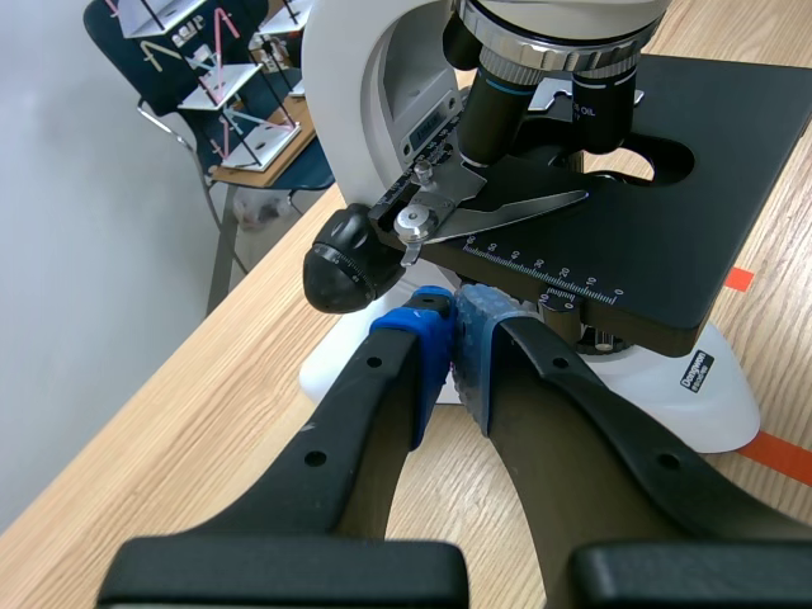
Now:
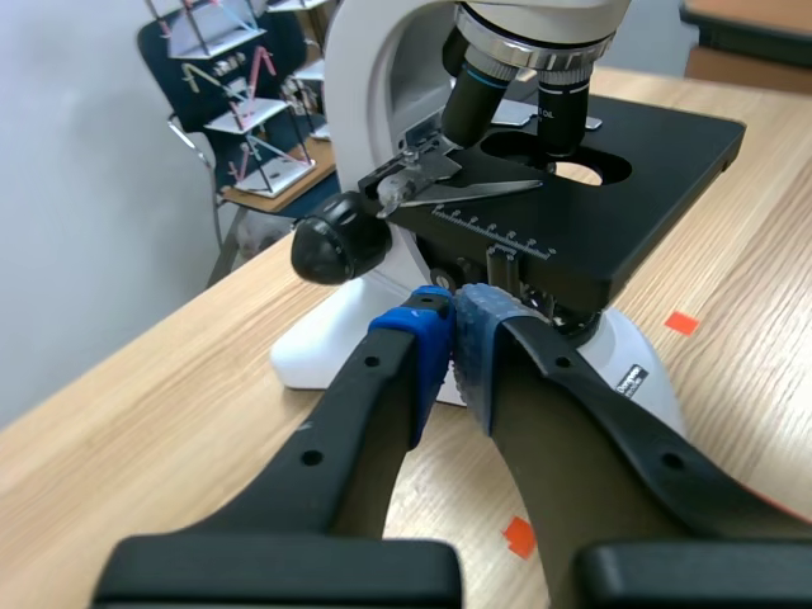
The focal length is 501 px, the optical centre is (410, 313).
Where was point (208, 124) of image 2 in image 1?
[181, 105]
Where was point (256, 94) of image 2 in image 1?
[224, 61]
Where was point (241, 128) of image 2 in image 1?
[216, 103]
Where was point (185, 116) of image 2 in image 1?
[154, 98]
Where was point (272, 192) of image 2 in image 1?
[261, 165]
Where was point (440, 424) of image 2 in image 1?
hidden
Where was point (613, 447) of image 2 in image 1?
on the gripper
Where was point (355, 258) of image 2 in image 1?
[375, 282]
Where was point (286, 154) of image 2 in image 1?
[267, 121]
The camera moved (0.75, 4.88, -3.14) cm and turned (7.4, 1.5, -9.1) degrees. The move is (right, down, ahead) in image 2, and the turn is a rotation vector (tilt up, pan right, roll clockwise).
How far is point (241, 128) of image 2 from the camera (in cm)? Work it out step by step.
Match in image 1: (216, 103)
Lens distortion: small
Without the rotation = (216, 103) rotated by (-7.4, -1.5, 9.1) degrees = (240, 146)
Parallax in y = 146 - 128 = 18 px
Pixels from centre = 146 - 313 = -167 px
Depth = (focal length * move down - pixels from centre * move ahead) / parallax = (501 * 4.88 - (-167) * (-3.14)) / 18 = (2444.88 - 524.38) / 18 = 1920.5 / 18 = 106.7 cm
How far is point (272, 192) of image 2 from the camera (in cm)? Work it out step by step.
Match in image 1: (261, 165)
Lens distortion: small
Without the rotation = (261, 165) rotated by (-7.4, -1.5, 9.1) degrees = (271, 210)
Parallax in y = 210 - 192 = 18 px
Pixels from centre = 210 - 313 = -103 px
Depth = (focal length * move down - pixels from centre * move ahead) / parallax = (501 * 4.88 - (-103) * (-3.14)) / 18 = (2444.88 - 323.42) / 18 = 2121.46 / 18 = 117.9 cm
